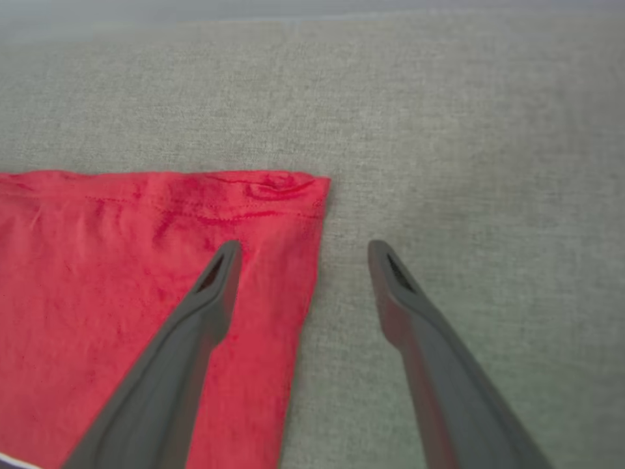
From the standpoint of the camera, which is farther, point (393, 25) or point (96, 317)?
point (393, 25)

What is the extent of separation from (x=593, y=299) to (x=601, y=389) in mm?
33

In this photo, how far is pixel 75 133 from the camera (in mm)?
175

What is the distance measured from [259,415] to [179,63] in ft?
0.62

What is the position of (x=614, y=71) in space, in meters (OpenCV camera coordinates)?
(0.141, -0.076, 0.144)

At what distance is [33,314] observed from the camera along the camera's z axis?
5.84 inches

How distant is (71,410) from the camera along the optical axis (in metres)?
0.14

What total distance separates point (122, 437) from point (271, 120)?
142 millimetres

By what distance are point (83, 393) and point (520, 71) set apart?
0.832 feet

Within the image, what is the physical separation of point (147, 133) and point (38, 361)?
12.6 cm

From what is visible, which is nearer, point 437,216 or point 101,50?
point 437,216

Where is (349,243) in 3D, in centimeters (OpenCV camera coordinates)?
(1.6, 0.4, 13.8)

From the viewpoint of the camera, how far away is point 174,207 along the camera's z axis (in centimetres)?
14.6

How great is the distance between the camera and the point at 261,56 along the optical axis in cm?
17.1

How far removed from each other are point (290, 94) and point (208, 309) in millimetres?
123

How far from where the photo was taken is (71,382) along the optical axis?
141mm

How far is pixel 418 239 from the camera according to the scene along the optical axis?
13.6cm

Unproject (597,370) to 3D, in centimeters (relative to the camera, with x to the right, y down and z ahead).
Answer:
(10.7, 5.1, 11.9)

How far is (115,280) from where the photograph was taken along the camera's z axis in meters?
0.14

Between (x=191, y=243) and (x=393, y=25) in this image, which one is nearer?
(x=191, y=243)

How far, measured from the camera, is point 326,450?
12.4 cm
